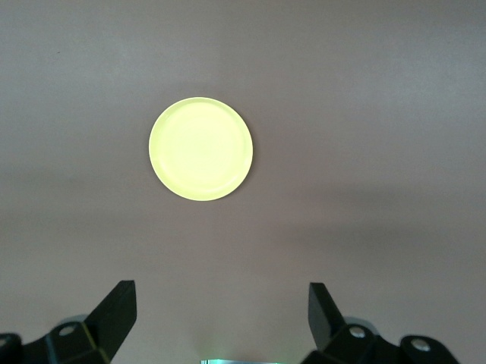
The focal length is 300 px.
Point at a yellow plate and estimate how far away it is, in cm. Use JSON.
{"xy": [200, 142], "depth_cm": 53.5}
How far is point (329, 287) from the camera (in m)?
0.593
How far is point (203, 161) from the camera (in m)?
0.542
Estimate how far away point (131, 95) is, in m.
0.525
